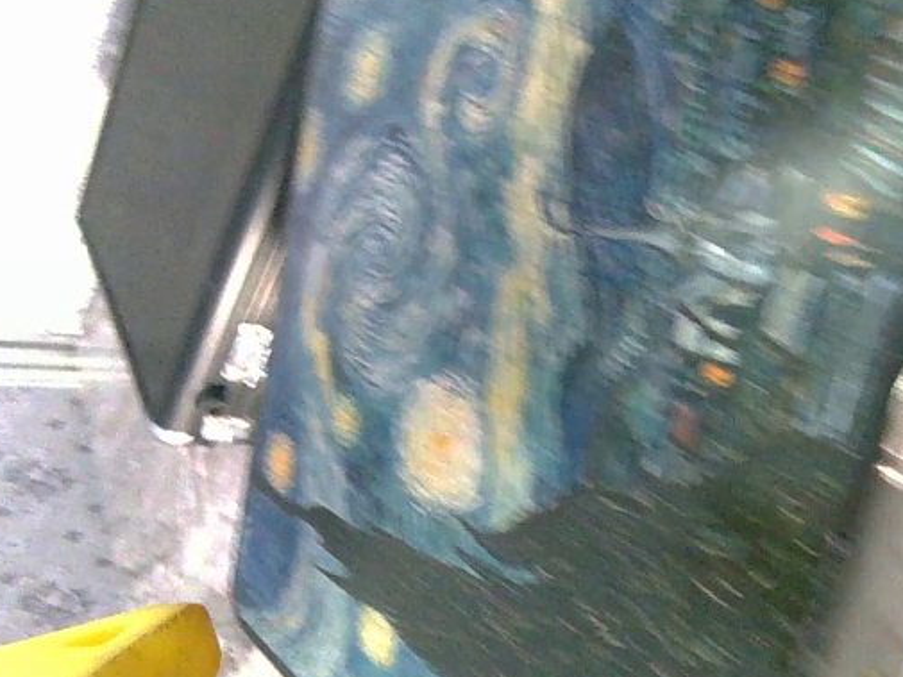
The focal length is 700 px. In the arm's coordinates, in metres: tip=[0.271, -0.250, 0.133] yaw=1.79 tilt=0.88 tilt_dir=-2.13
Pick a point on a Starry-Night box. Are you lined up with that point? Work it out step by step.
Starry-Night box: at (564, 393)
Going straight down, the gripper lands at: (683, 605)
Error right in the picture ≈ -0.024 m
Error up in the picture ≈ 0.037 m
Picture right, in the arm's axes = (cos(yaw), sin(yaw)) = (cos(1.79), sin(1.79)) = (-0.217, 0.976)
Picture up, in the arm's axes = (-sin(yaw), cos(yaw)) = (-0.976, -0.217)
Move = error right × picture right + error up × picture up = -0.024 × (-0.217, 0.976) + 0.037 × (-0.976, -0.217) = (-0.031, -0.031) m
New position = tip + move = (0.271, -0.250) + (-0.031, -0.031) = (0.240, -0.281) m
Distance to move = √((-0.031)² + (-0.031)²) = 0.044 m
Lined up (within 0.02 m)? 0.044 ≥ 0.02, so no
